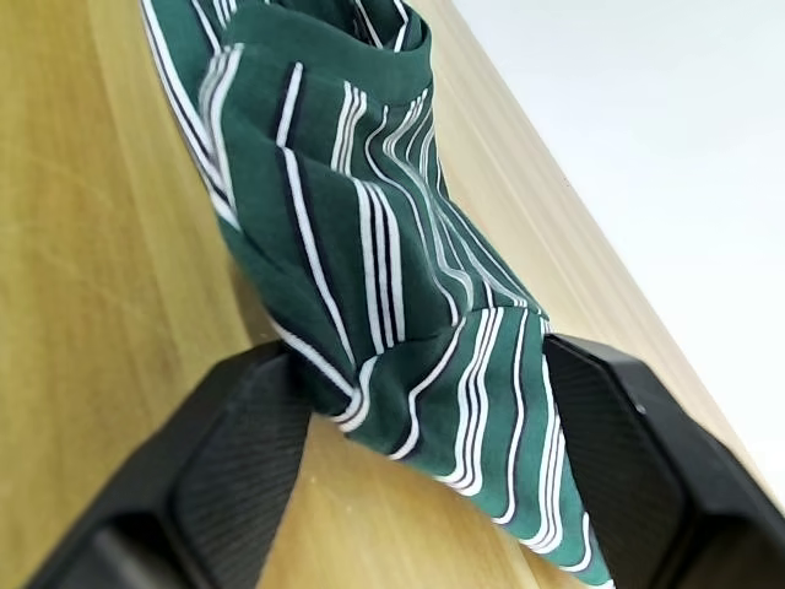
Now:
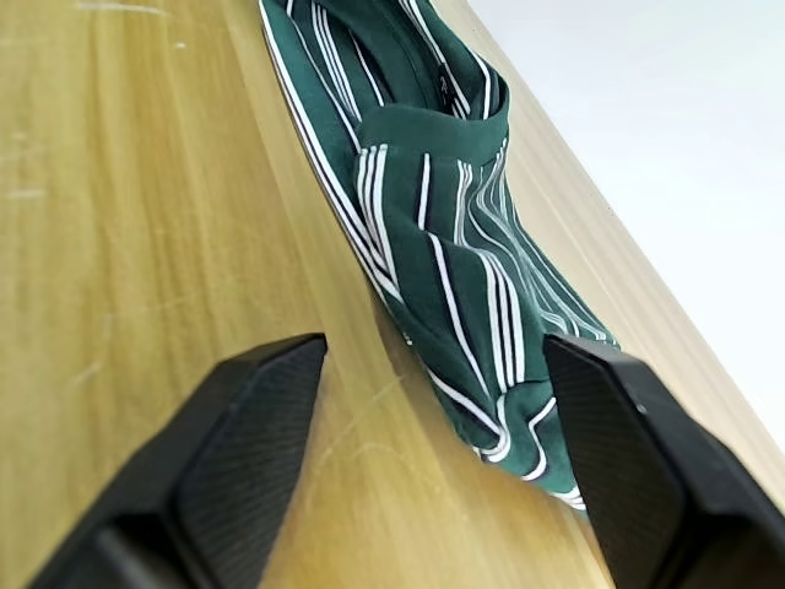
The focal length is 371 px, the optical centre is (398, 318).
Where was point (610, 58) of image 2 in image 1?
[552, 19]
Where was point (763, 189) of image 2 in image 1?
[697, 155]
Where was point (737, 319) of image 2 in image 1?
[672, 283]
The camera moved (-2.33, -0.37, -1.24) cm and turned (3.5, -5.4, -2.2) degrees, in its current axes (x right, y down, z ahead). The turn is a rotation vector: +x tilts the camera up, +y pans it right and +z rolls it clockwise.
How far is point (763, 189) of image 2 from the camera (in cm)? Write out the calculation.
Match in image 1: (697, 155)
Lens distortion: small
Without the rotation = (697, 155) rotated by (-3.5, 5.4, 2.2) degrees = (757, 182)
Parallax in y = 182 - 189 = -7 px, too small to triangulate
Depth by eye ≈ 45.3 cm
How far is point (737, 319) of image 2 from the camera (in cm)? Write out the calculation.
Match in image 1: (672, 283)
Lens distortion: small
Without the rotation = (672, 283) rotated by (-3.5, 5.4, 2.2) degrees = (730, 316)
Parallax in x = 730 - 737 = -7 px, too small to triangulate
Depth by eye ≈ 49.2 cm
